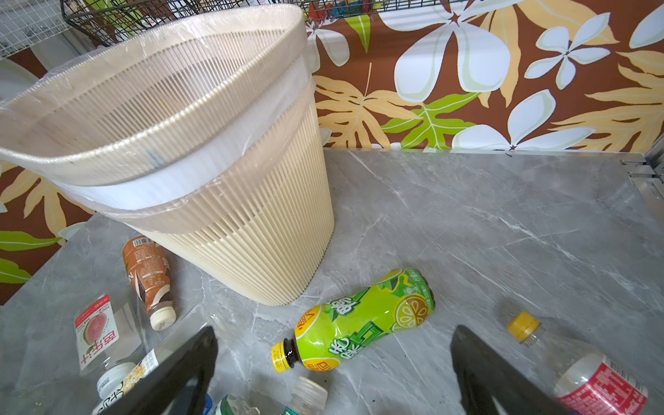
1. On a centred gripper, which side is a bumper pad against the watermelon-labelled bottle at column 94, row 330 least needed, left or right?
Right
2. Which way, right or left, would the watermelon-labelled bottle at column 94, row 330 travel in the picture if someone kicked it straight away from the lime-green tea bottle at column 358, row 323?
Left
